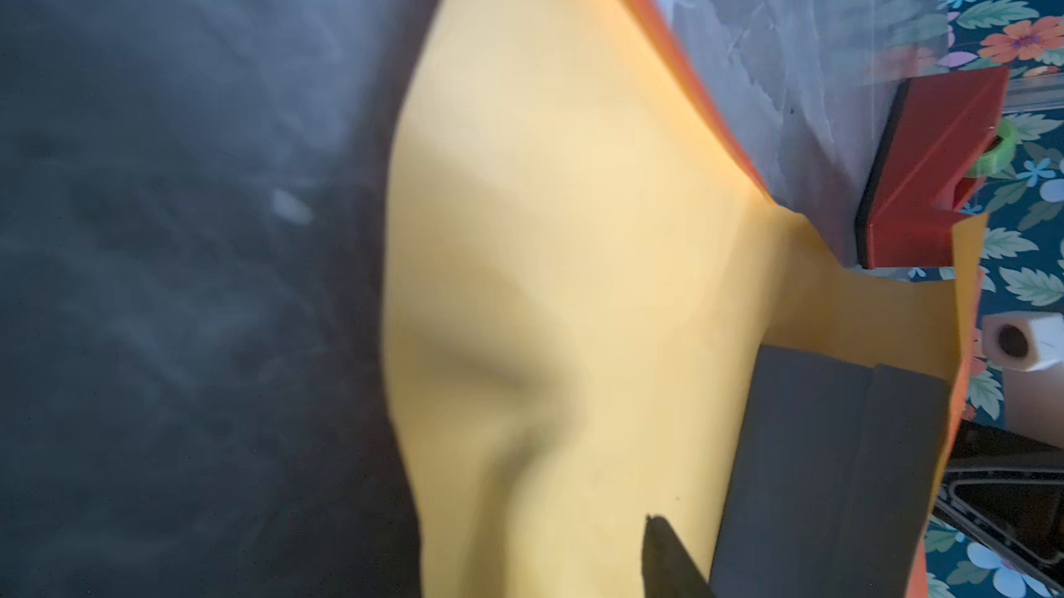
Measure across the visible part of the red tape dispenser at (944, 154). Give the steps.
Physical size ≈ 15.4 cm
Endpoints: (909, 266), (972, 70)
Size in pixels = √((972 - 909)² + (266 - 70)²) = 206 px
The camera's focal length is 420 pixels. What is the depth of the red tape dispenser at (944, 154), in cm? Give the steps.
Depth = focal length × physical size / size in pixels = 420 × 15.4 / 206 = 31.4 cm
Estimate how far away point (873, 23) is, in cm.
27.6
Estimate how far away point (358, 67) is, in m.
0.067
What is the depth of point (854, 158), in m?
0.295
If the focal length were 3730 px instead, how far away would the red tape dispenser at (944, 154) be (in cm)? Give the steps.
Depth = focal length × physical size / size in pixels = 3730 × 15.4 / 206 = 278.8 cm
